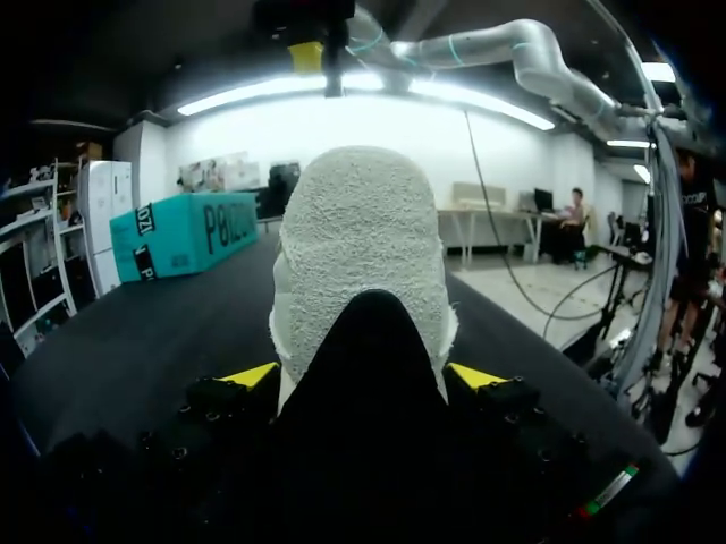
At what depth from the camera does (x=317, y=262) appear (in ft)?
0.269

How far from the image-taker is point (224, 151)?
2.562m

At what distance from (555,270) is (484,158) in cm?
201.9

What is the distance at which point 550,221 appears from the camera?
306.5 cm

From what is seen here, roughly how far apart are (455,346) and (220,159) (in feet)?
11.786

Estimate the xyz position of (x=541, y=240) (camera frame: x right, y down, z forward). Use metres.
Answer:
(2.965, -0.621, 3.167)

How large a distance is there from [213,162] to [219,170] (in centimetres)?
17.3

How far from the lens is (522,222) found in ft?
10.870

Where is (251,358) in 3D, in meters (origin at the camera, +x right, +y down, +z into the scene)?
(-0.084, 0.060, 0.158)

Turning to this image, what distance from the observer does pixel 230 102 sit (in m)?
2.352

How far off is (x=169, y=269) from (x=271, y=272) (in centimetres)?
24.2

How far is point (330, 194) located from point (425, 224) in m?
0.036

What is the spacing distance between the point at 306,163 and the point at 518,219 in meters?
3.363

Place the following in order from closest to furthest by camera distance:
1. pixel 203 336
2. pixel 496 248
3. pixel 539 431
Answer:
pixel 539 431 → pixel 203 336 → pixel 496 248

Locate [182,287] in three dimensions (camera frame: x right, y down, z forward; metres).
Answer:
(-0.302, 0.015, 0.314)

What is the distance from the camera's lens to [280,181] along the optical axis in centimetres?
246.7

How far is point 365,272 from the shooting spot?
82 millimetres

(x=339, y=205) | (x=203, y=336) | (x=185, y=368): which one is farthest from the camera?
(x=203, y=336)

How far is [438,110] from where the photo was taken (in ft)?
9.081

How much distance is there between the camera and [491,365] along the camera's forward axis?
13.9 cm

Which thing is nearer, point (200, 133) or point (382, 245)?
point (382, 245)

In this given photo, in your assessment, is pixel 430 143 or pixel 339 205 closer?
pixel 339 205
